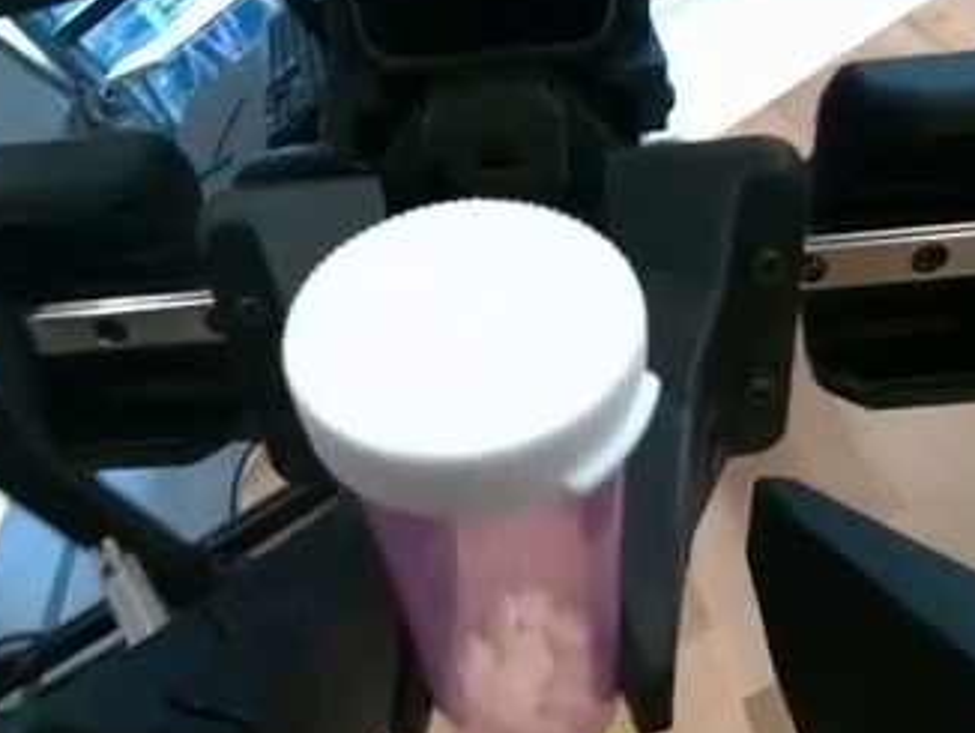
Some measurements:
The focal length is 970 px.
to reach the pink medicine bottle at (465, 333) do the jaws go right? no
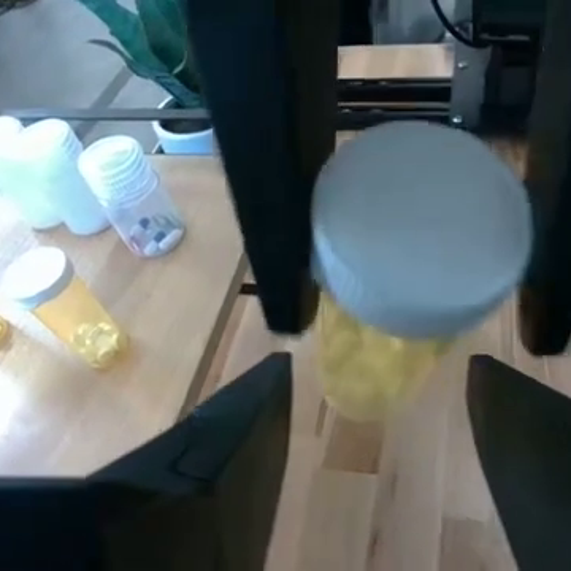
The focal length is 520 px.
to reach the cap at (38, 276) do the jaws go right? no
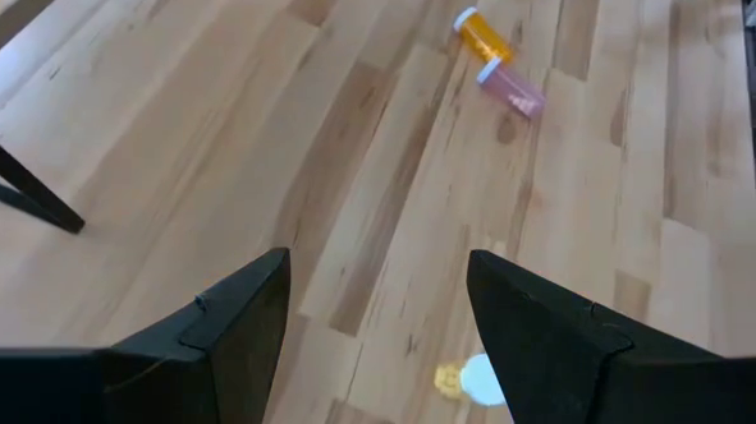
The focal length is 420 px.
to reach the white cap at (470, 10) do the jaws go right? yes
